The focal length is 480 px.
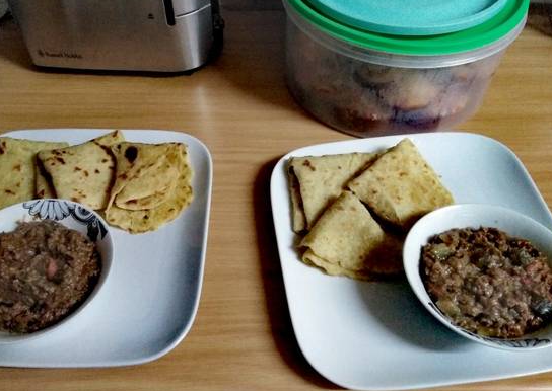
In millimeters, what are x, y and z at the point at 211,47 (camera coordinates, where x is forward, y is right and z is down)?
(850, -113, -261)

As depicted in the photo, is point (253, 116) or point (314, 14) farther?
point (253, 116)

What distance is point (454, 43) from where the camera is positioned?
2.11 ft

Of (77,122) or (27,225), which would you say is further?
(77,122)

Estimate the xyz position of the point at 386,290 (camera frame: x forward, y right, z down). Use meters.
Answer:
(0.58, 0.13, 0.11)

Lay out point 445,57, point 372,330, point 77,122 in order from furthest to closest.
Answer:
point 77,122 → point 445,57 → point 372,330

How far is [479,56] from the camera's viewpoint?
0.67 m

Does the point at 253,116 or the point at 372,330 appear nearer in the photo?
the point at 372,330

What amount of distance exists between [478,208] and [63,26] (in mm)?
676

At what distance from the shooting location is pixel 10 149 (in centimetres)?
69

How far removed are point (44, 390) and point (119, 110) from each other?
453 mm

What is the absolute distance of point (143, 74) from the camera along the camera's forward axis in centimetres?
84

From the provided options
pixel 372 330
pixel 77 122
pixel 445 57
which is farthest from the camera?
pixel 77 122

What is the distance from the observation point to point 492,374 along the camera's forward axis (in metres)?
0.51

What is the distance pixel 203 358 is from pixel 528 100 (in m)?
0.68

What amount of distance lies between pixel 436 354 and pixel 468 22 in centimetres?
42

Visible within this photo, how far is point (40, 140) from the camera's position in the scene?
728 millimetres

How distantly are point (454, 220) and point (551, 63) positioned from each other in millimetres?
476

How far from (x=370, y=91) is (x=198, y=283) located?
14.5 inches

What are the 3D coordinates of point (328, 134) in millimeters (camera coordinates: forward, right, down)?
(770, 82, -97)

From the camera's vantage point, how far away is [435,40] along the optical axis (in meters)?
0.65

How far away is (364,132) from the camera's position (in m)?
0.76

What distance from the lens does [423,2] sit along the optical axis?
67 cm
